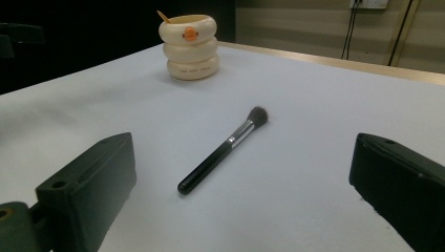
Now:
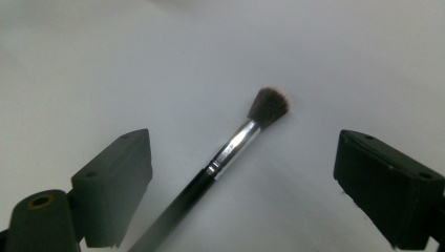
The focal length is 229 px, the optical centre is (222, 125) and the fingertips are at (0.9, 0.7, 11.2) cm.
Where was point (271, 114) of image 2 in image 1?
[259, 119]
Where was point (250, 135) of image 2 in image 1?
[248, 128]
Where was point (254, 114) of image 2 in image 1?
[251, 117]
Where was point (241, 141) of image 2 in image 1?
[243, 130]
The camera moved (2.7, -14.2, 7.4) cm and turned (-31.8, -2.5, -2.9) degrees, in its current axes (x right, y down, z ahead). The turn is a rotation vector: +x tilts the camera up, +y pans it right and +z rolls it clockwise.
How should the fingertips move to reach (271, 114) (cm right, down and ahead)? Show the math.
In image 1: (259, 119)
Lens distortion: small
With the camera's turn undone = (259, 119) rotated by (31.8, 2.5, 2.9) degrees = (282, -23)
Disparity in y = -23 - 114 = -137 px
Pixels from centre = -23 - 125 = -148 px
Depth = (focal length × move down - pixels from centre × move ahead) / disparity = (229 × (-14.2) - (-148) × 7.4) / (-137) = (-3251.8 - (-1095.2)) / (-137) = -2156.6 / (-137) = 15.7 cm
Right of the camera = (x - centre x) × depth / focal length = (271 - 222) × 15.7 / 229 = 3.4 cm
Down from the camera = (y - centre y) × depth / focal length = (114 - 125) × 15.7 / 229 = -0.8 cm
Offset = (right, down, depth) - fingertips = (3.4, -0.8, 15.7) - (0.9, 0.7, 11.2) = (2.5, -1.5, 4.5) cm
Would the fingertips close on that exact spot? no
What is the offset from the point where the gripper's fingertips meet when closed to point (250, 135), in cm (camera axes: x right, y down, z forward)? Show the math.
In image 1: (248, 128)
Lens distortion: small
With the camera's turn undone = (248, 128) rotated by (31.8, 2.5, 2.9) degrees = (267, -11)
Disparity in y = -11 - 135 = -146 px
Pixels from centre = -11 - 125 = -136 px
Depth = (focal length × move down - pixels from centre × move ahead) / disparity = (229 × (-14.2) - (-136) × 7.4) / (-146) = (-3251.8 - (-1006.4)) / (-146) = -2245.4 / (-146) = 15.4 cm
Right of the camera = (x - centre x) × depth / focal length = (250 - 222) × 15.4 / 229 = 1.9 cm
Down from the camera = (y - centre y) × depth / focal length = (135 - 125) × 15.4 / 229 = 0.7 cm
Offset = (right, down, depth) - fingertips = (1.9, 0.7, 15.4) - (0.9, 0.7, 11.2) = (1.0, 0.0, 4.2) cm
Would the fingertips close on that exact spot? no
